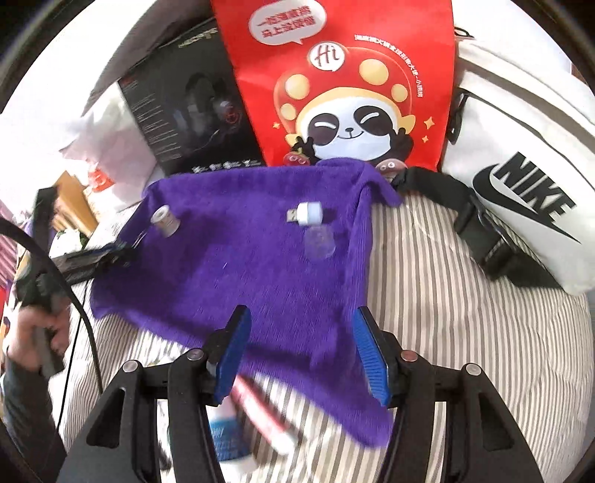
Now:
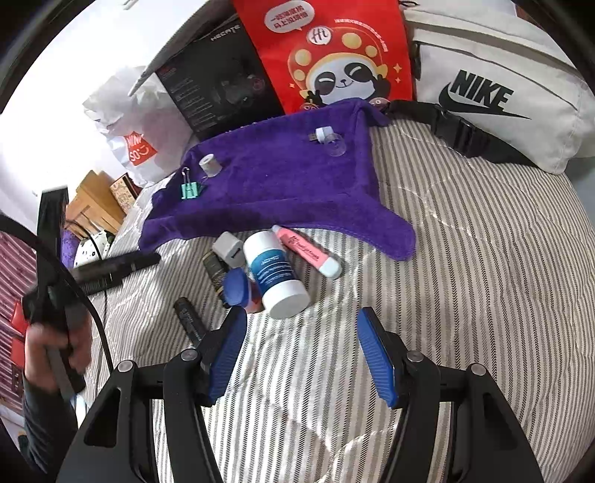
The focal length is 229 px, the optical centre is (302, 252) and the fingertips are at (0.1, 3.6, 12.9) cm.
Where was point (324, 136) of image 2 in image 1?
[308, 220]
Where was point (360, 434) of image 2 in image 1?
out of view
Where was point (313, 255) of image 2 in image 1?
[266, 423]
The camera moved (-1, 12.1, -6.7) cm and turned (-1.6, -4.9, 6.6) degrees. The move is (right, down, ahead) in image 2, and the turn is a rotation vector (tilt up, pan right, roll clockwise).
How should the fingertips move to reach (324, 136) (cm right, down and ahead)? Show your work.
Match in image 1: (308, 220)
Lens distortion: too large to triangulate
Estimated depth ≈ 28.3 cm
Right of the camera ≈ 3.1 cm
Down from the camera ≈ -15.9 cm
Offset = (right, down, depth) - fingertips = (3.1, -15.9, 28.3) - (0.1, 3.6, 12.9) = (3.0, -19.5, 15.4) cm
If I closed now, would that point be between the fingertips? no
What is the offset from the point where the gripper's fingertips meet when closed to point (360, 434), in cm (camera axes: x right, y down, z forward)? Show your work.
Match in image 1: out of view, so can't triangulate
Estimated depth ≈ 12.1 cm
Right of the camera ≈ 4.2 cm
Down from the camera ≈ 13.0 cm
Offset = (right, down, depth) - fingertips = (4.2, 13.0, 12.1) - (0.1, 3.6, 12.9) = (4.1, 9.4, -0.8) cm
If I closed now, would that point be between the fingertips? no
